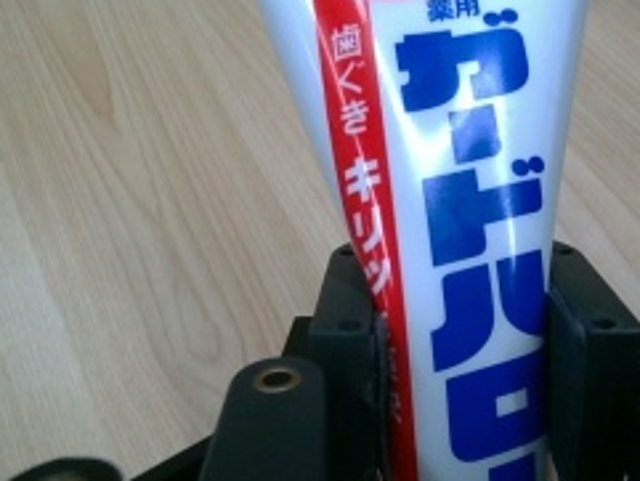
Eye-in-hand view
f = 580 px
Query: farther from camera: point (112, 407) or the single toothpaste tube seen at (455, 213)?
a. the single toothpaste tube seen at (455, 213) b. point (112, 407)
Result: b
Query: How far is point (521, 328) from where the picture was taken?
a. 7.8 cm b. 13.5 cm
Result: a
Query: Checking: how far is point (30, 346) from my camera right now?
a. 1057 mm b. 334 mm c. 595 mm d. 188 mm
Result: d
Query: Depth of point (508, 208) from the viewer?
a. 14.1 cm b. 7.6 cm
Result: b
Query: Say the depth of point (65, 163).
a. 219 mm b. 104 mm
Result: a
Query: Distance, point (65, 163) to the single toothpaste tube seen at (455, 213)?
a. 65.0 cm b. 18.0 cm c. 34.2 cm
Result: b
